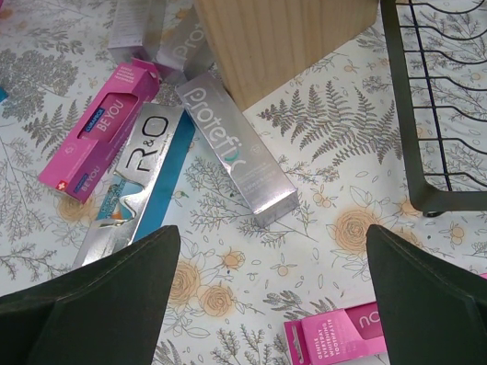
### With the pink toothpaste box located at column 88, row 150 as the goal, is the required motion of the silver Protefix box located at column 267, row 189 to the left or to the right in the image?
left

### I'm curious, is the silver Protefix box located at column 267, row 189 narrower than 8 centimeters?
yes

